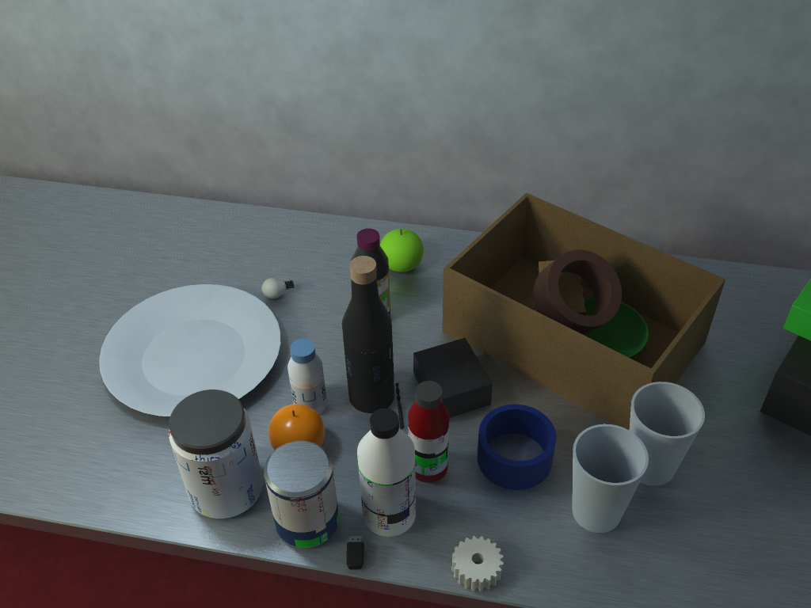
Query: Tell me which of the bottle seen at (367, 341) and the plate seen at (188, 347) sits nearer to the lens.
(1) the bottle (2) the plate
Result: 1
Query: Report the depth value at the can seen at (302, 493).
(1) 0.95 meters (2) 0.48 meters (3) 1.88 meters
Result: 1
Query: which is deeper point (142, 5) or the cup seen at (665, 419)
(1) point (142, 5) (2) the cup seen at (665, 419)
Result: 1
